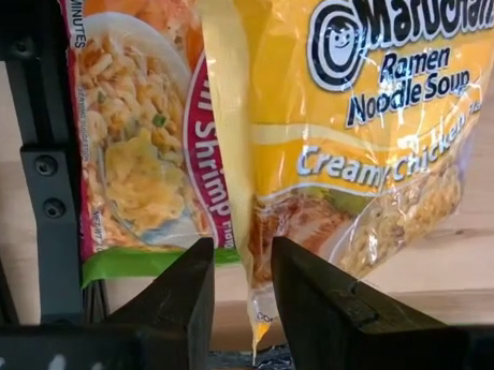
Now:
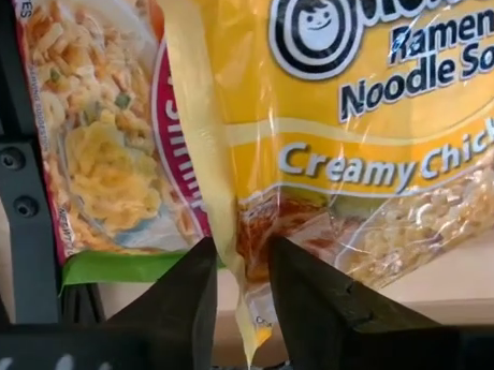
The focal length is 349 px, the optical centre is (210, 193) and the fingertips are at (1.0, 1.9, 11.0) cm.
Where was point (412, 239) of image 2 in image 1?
[384, 233]
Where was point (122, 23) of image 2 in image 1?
[163, 55]
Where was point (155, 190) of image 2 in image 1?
[180, 196]
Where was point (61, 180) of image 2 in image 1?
[98, 186]
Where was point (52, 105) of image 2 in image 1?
[96, 122]
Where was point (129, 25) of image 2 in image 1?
[168, 57]
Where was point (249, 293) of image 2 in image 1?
[255, 290]
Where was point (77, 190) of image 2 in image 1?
[112, 195]
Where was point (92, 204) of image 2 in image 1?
[124, 207]
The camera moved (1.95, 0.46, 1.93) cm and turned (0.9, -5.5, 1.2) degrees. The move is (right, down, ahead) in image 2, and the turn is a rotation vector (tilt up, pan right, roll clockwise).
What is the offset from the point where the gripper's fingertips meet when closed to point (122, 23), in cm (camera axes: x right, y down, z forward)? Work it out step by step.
In image 1: (163, 55)
Lens distortion: small
Corrected for the turn = (163, 55) rotated by (-0.9, 5.5, -1.2) degrees = (194, 63)
Shift in x = 194 - 122 = 72 px
Pixels from centre = 194 - 210 = -16 px
Depth = (focal length · move right - pixels from centre · move ahead) / shift = (349 · 1.95 - (-16) · 1.93) / 72 = (680.55 - (-30.88)) / 72 = 711.43 / 72 = 9.9 cm
Right of the camera = (x - centre x) · depth / focal length = (122 - 210) · 9.9 / 349 = -2.5 cm
Down from the camera = (y - centre y) · depth / focal length = (23 - 193) · 9.9 / 349 = -4.8 cm
Offset = (right, down, depth) - fingertips = (-2.5, -4.8, 9.9) - (1.0, 1.9, 11.0) = (-3.5, -6.7, -1.1) cm
Between the fingers? no
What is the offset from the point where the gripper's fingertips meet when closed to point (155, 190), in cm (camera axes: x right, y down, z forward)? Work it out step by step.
In image 1: (180, 196)
Lens distortion: small
Corrected for the turn = (180, 196) rotated by (-0.9, 5.5, -1.2) degrees = (214, 202)
Shift in x = 214 - 155 = 59 px
Pixels from centre = 214 - 210 = 4 px
Depth = (focal length · move right - pixels from centre · move ahead) / shift = (349 · 1.95 - 4 · 1.93) / 59 = (680.55 - 7.72) / 59 = 672.83 / 59 = 11.4 cm
Right of the camera = (x - centre x) · depth / focal length = (155 - 210) · 11.4 / 349 = -1.8 cm
Down from the camera = (y - centre y) · depth / focal length = (190 - 193) · 11.4 / 349 = -0.1 cm
Offset = (right, down, depth) - fingertips = (-1.8, -0.1, 11.4) - (1.0, 1.9, 11.0) = (-2.8, -2.0, 0.4) cm
Between the fingers? maybe
